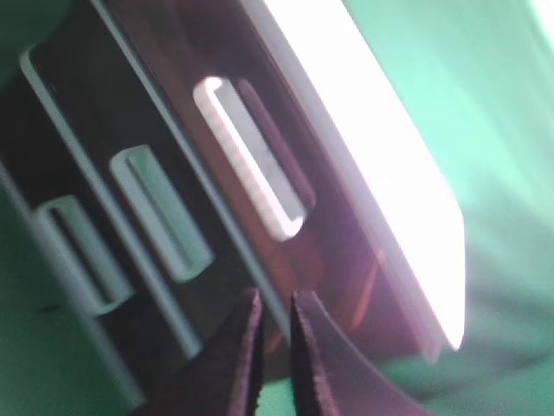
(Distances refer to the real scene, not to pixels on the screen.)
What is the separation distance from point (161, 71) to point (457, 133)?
12.27 inches

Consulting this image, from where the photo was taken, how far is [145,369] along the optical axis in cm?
36.9

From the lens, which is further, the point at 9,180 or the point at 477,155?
the point at 477,155

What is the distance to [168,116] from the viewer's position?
0.992 feet

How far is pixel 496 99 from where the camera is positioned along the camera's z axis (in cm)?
43.5

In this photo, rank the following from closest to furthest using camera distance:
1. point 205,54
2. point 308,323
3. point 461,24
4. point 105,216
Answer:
1. point 308,323
2. point 205,54
3. point 105,216
4. point 461,24

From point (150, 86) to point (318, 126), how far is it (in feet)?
0.417

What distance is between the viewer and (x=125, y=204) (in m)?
0.329

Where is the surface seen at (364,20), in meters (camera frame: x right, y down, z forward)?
(0.091, -0.183, 0.455)

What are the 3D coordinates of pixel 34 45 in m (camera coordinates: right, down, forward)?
(-0.192, -0.115, 0.336)

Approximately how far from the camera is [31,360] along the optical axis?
0.336m

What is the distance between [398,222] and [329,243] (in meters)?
0.050

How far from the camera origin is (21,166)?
36.6 centimetres

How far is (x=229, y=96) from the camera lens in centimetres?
27.8

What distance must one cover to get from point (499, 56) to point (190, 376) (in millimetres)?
456

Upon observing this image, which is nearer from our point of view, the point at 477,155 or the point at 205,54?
the point at 205,54

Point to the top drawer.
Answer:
(285, 172)

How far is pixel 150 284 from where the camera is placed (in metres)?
0.341
